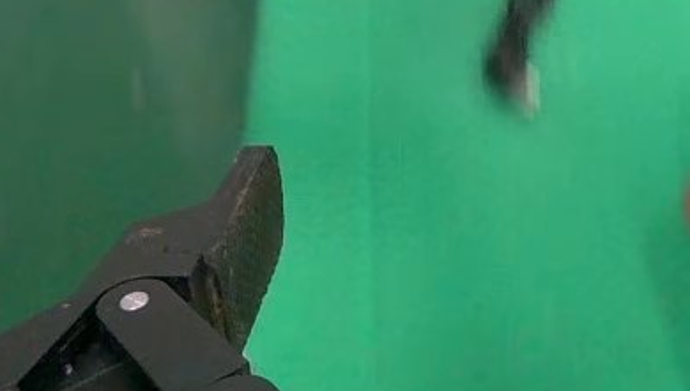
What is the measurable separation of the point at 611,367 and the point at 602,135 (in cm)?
21.0

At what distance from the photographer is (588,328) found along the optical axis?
1.713ft

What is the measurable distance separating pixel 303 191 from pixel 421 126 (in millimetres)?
115

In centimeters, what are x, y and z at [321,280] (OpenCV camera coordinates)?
(-1.4, 6.0, 57.0)

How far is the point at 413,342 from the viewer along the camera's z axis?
0.533 m

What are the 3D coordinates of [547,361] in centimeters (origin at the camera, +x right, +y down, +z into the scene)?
(13.6, 11.1, 51.1)

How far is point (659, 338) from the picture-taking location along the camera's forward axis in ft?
1.675

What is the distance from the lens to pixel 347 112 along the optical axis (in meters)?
0.668

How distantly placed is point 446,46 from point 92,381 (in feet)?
2.099

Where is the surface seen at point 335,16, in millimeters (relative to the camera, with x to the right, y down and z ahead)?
(-8, -173, 746)

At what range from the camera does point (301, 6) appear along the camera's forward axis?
0.760m

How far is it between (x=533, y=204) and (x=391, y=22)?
0.248m

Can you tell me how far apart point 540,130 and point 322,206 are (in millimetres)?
192

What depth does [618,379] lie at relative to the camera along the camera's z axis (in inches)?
19.58

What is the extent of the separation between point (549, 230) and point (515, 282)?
53 millimetres

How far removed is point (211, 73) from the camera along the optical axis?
0.818m

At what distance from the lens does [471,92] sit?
2.194 feet

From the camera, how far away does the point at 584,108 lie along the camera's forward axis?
646mm
